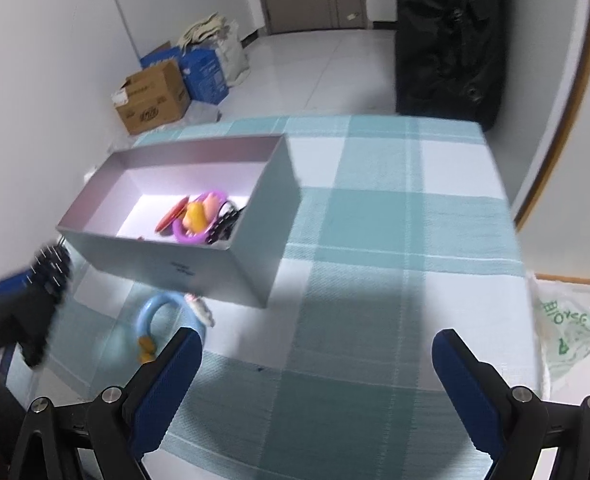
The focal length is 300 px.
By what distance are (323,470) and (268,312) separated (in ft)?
0.33

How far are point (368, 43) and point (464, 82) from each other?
1.72 m

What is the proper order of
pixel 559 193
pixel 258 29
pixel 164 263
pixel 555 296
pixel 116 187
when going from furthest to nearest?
pixel 258 29, pixel 555 296, pixel 559 193, pixel 116 187, pixel 164 263

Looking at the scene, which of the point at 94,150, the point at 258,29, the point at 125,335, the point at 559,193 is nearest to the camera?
the point at 125,335

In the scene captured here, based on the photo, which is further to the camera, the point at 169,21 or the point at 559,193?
the point at 169,21

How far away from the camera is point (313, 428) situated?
0.431 feet

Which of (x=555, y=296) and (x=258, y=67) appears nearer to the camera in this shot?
(x=555, y=296)

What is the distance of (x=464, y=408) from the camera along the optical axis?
0.07 m

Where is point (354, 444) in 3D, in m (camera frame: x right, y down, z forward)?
(0.028, 0.103, 0.122)

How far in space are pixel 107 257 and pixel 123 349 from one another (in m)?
0.07

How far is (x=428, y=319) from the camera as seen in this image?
0.507 feet

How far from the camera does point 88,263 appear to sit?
241 mm

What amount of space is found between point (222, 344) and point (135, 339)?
0.07 meters

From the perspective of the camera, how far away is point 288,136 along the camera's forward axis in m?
0.30

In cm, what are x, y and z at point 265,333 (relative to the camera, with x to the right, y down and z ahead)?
(-1.8, 5.6, 17.2)

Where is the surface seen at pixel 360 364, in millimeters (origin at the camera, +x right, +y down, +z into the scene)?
(35, 68, 148)

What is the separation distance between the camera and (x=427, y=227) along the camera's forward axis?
19.4 centimetres

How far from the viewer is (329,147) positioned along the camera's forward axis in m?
0.27

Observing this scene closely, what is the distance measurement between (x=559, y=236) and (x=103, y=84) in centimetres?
148.4

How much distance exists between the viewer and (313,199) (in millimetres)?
232

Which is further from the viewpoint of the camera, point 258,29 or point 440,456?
point 258,29

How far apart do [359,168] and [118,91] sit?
111.9cm

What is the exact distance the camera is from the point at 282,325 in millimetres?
173
